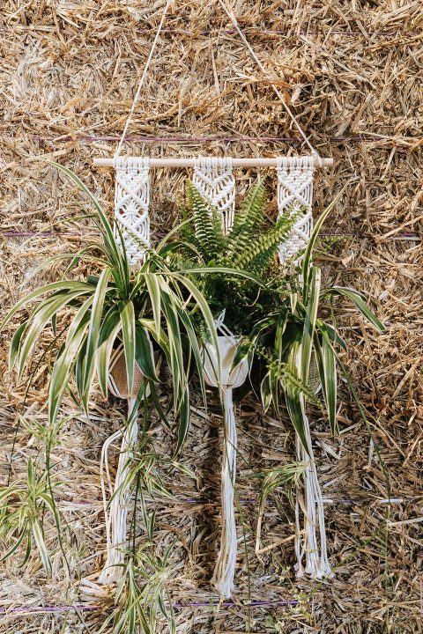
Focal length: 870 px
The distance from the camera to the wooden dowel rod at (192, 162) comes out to 7 feet.
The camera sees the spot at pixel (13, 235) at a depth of 7 feet.
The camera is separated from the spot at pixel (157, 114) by 7 feet.
